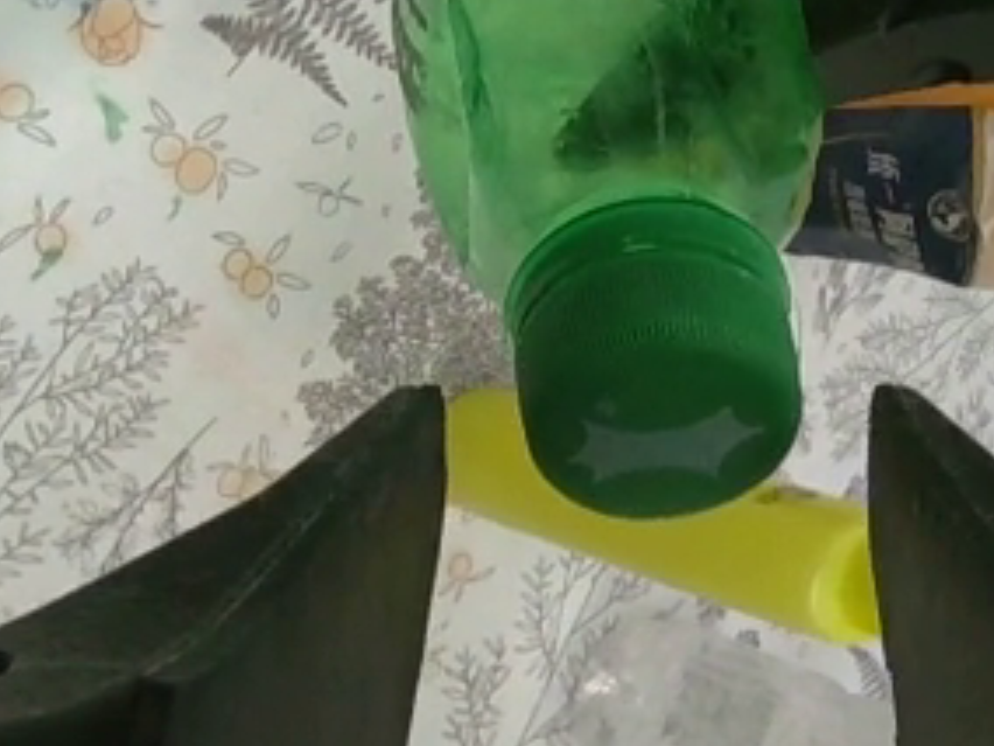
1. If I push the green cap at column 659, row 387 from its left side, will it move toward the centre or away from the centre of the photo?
away from the centre
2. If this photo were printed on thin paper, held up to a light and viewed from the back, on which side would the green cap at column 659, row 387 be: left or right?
left
